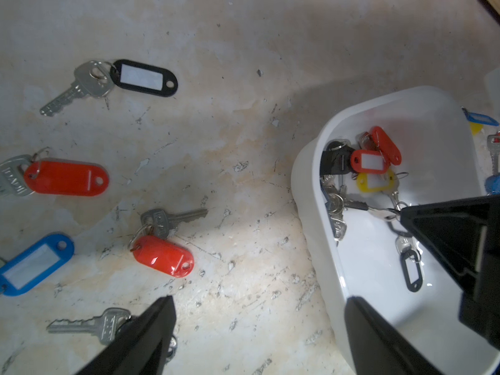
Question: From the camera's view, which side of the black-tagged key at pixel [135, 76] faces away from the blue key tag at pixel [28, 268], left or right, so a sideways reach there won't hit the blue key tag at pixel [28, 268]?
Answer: right

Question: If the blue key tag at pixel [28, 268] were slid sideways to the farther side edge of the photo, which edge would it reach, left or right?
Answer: right

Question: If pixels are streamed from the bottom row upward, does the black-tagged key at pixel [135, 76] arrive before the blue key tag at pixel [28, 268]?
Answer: no

